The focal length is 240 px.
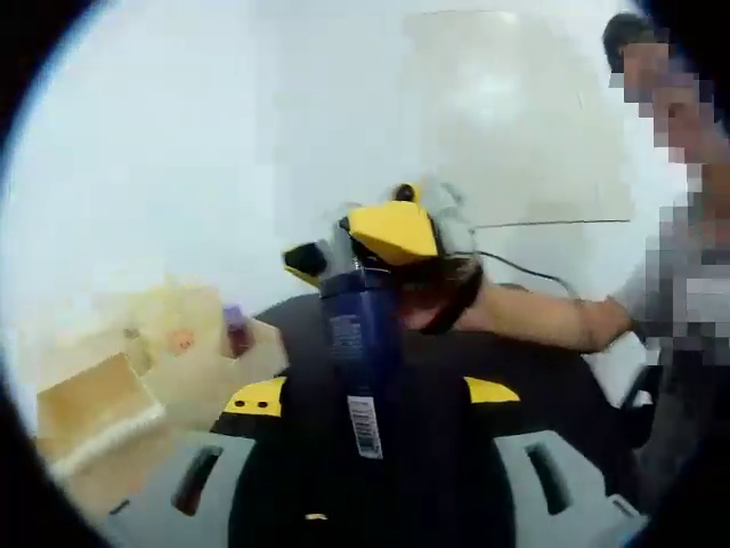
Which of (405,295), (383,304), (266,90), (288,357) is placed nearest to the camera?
(383,304)

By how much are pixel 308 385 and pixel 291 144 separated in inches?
28.36

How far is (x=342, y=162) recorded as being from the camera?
2.114 ft

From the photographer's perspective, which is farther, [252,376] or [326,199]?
[326,199]

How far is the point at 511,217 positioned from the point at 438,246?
0.524 meters

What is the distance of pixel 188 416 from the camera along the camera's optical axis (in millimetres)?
172

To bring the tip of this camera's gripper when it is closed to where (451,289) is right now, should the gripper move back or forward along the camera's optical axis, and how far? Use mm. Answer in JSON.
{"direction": "forward", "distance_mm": 73}

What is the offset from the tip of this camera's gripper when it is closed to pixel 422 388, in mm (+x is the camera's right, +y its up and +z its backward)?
(63, -78, -121)

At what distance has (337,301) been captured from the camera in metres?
0.095

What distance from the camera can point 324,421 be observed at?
21.4cm

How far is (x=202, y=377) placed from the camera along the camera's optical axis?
0.818 feet

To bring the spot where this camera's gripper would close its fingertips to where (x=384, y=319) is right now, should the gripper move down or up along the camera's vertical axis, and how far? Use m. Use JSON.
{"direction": "up", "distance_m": 0.032}

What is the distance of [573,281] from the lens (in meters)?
0.471

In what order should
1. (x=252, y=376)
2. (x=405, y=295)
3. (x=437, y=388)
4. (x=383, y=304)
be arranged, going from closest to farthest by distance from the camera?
1. (x=383, y=304)
2. (x=405, y=295)
3. (x=437, y=388)
4. (x=252, y=376)

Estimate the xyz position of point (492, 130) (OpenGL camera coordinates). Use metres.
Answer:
(0.317, 0.368, -0.482)

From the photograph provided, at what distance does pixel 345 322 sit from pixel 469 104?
0.669 metres

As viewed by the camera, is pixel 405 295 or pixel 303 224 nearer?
pixel 405 295

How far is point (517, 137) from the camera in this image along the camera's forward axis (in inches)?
18.13

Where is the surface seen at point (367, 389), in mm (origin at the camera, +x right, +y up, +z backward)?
(-1, -48, -93)

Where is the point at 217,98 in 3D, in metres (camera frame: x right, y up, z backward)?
(-0.447, 0.516, -0.462)

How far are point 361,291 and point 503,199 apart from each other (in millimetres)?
573

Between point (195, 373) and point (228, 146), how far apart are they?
0.605 meters

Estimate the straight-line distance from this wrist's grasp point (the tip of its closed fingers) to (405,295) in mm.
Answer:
86

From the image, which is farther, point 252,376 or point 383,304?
point 252,376

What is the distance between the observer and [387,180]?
2.016ft

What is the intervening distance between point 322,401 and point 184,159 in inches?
23.63

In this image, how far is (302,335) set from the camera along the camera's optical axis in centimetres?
45.2
